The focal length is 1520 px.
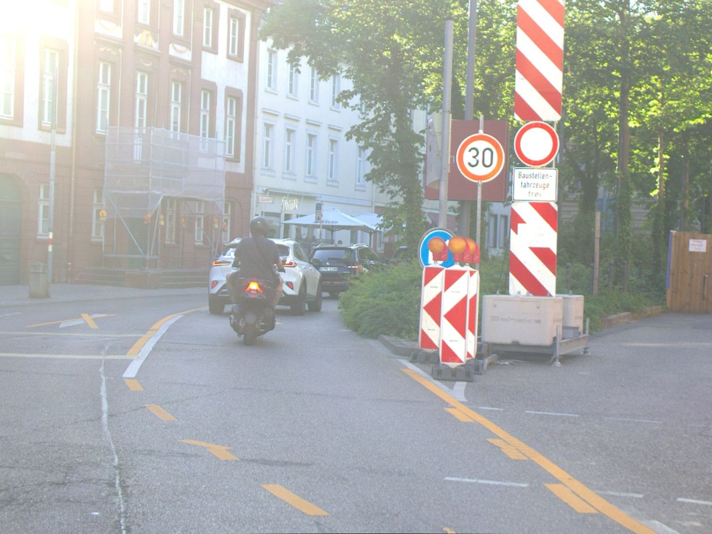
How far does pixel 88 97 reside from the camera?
46926 mm

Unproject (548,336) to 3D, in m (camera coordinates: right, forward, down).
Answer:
(2.40, 19.05, 0.87)

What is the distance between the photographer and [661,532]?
7.88 metres

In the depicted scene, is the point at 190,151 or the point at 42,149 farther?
the point at 190,151

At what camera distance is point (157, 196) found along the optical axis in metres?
47.7

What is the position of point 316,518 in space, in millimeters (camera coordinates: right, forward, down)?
(-204, 7849, 1284)

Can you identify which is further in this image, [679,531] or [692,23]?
[692,23]

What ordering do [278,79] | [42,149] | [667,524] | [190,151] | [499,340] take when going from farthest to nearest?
[278,79] > [190,151] > [42,149] > [499,340] > [667,524]

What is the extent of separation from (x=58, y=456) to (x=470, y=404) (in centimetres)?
469

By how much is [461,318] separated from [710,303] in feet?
76.6

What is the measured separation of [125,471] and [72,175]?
37971mm

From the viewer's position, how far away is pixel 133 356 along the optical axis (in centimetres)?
1700

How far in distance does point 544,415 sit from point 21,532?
6384mm

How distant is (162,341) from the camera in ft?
63.5

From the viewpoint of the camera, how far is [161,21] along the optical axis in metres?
51.5

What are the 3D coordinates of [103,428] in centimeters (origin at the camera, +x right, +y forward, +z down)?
(-183, 1108, 116)

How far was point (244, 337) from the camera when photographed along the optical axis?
2093cm

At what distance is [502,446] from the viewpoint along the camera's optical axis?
1084 cm

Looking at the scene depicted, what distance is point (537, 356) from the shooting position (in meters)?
19.7

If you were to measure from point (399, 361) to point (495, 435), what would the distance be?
671 centimetres

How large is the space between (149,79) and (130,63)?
1.80m

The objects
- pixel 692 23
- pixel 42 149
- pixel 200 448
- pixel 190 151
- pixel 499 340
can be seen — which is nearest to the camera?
pixel 200 448

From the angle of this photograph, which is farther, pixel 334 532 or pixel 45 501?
pixel 45 501
